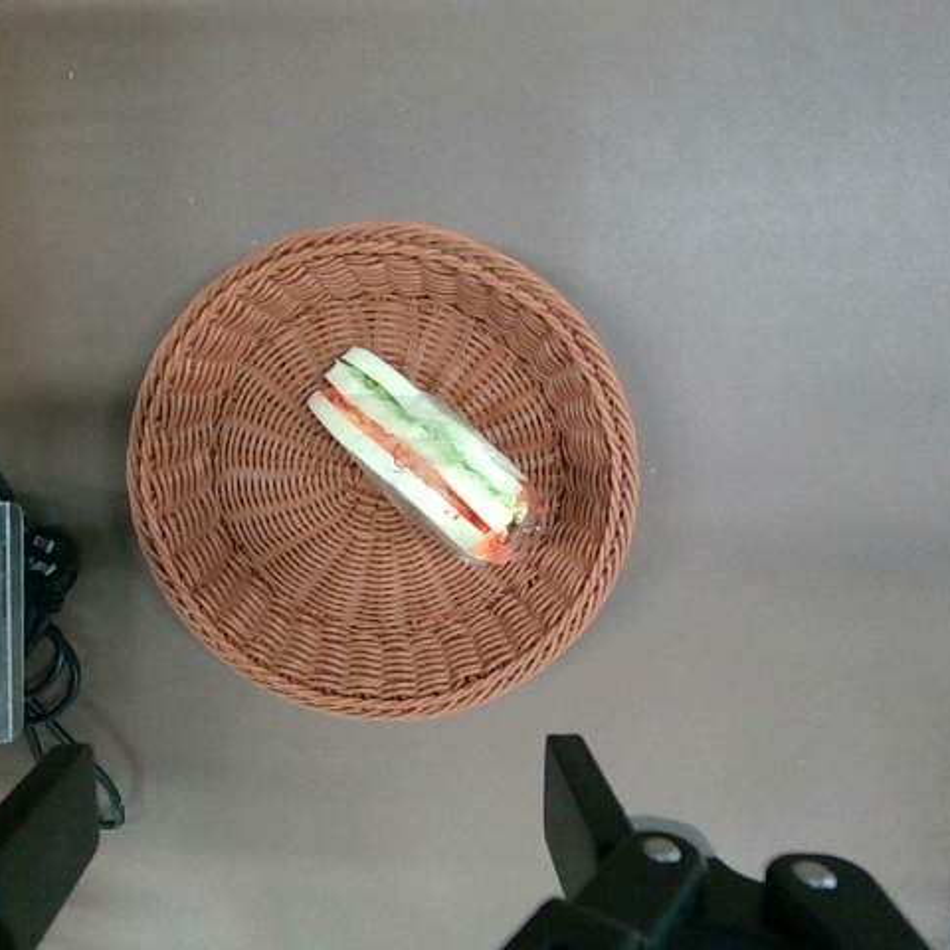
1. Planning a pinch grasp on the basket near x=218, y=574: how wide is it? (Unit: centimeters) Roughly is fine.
29 centimeters, roughly.
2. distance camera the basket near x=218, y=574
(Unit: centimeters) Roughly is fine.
Looks like 49 centimeters.
